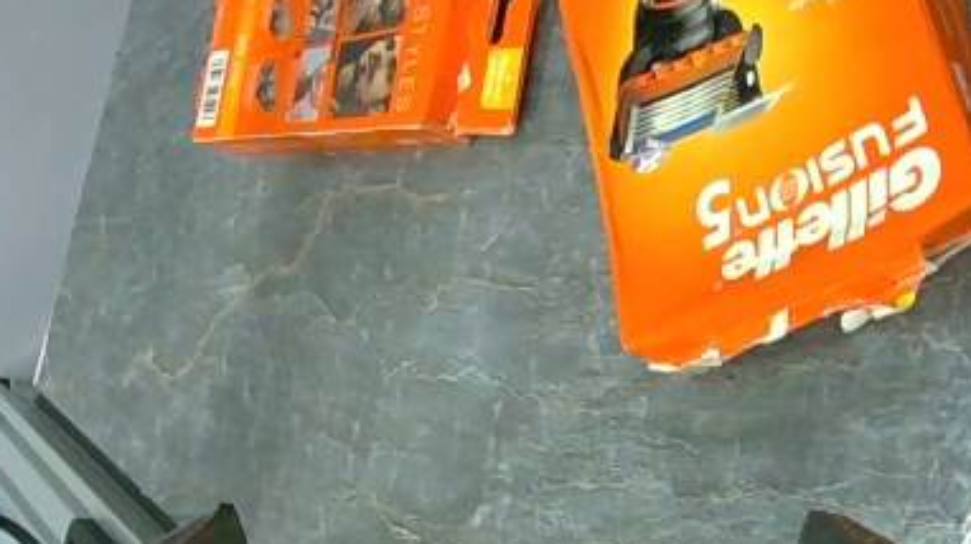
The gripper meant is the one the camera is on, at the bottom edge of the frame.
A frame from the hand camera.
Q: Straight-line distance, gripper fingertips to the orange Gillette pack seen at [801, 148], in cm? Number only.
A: 13.8
